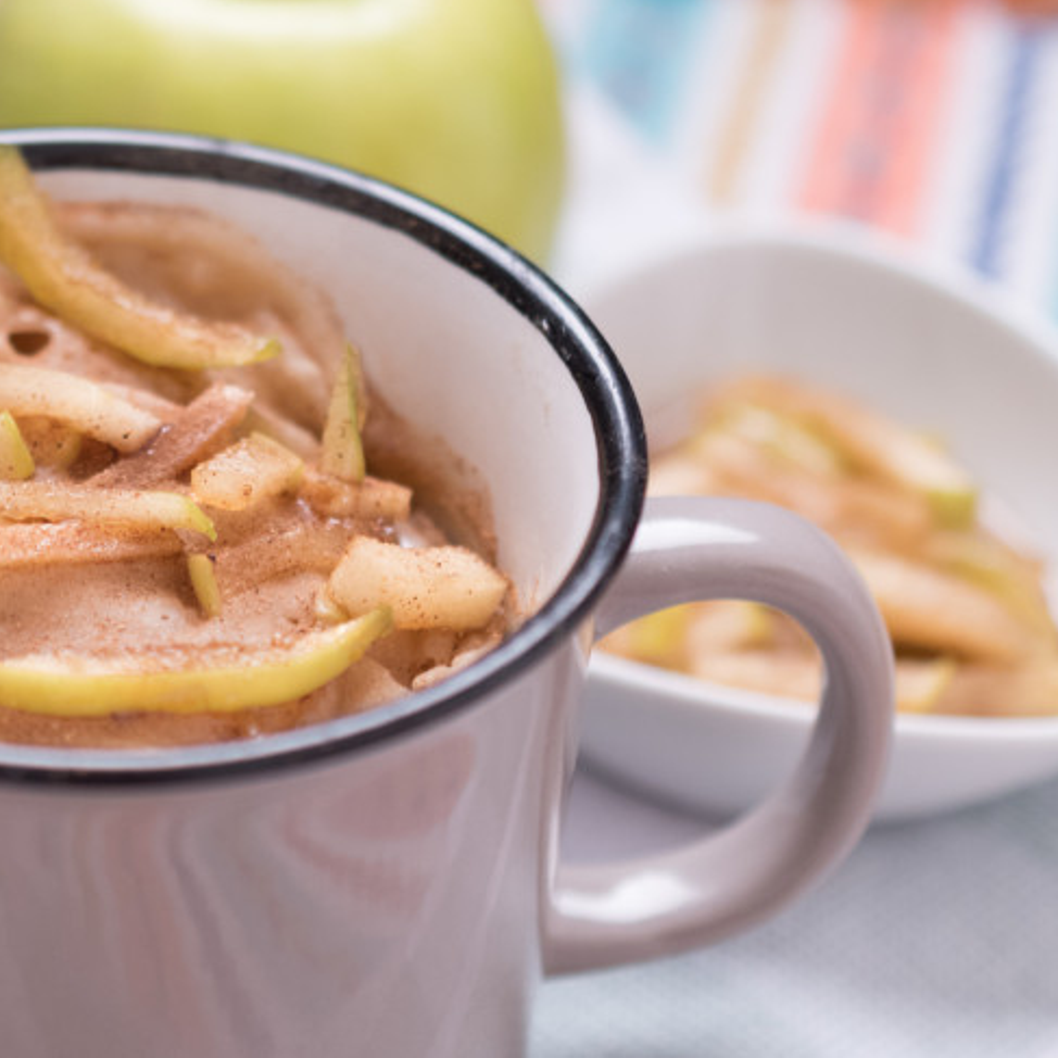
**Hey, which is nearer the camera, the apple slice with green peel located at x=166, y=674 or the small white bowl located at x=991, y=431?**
The apple slice with green peel.

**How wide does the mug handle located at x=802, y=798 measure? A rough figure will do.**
1 inch.

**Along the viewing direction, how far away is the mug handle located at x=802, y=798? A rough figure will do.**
10 inches.

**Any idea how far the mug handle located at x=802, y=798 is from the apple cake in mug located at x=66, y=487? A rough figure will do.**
3 inches.

